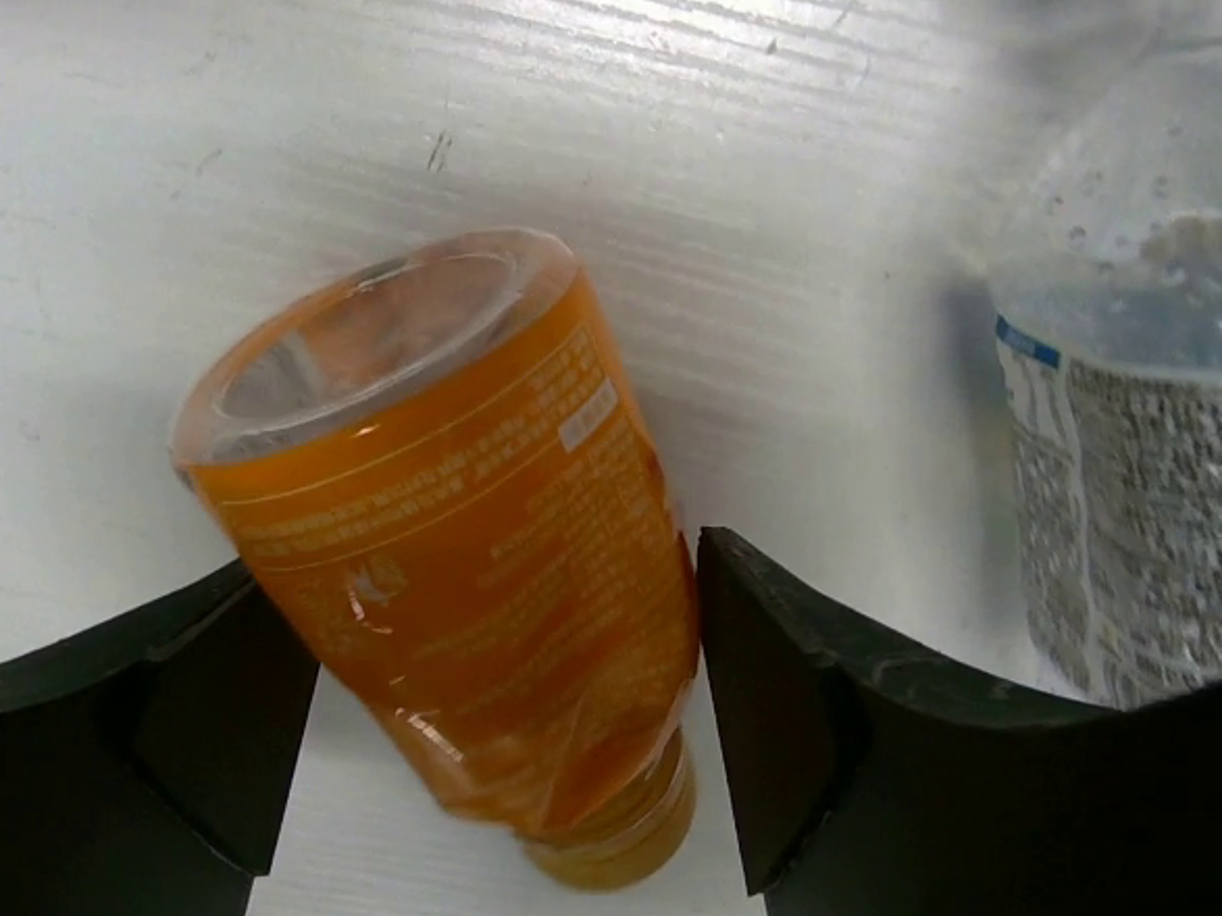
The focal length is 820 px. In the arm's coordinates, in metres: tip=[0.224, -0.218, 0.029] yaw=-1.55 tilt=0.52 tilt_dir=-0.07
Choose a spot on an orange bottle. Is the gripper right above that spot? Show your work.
Orange bottle: pixel (452, 552)
Spot straight below the gripper: (510, 545)
Gap right in the picture ≈ -0.008 m
Gap up in the picture ≈ 0.023 m
Picture right, in the arm's axes = (cos(yaw), sin(yaw)) = (cos(-1.55), sin(-1.55)) = (0.021, -1.000)
Picture up, in the arm's axes = (-sin(yaw), cos(yaw)) = (1.000, 0.021)
Move = gap right × picture right + gap up × picture up = -0.008 × (0.021, -1.000) + 0.023 × (1.000, 0.021) = (0.023, 0.008) m
Target = tip + move = (0.224, -0.218) + (0.023, 0.008) = (0.247, -0.210) m
Length of the move = √(0.023² + 0.008²) = 0.024 m
Lined up (within 0.02 m)? 0.024 ≥ 0.02, so no
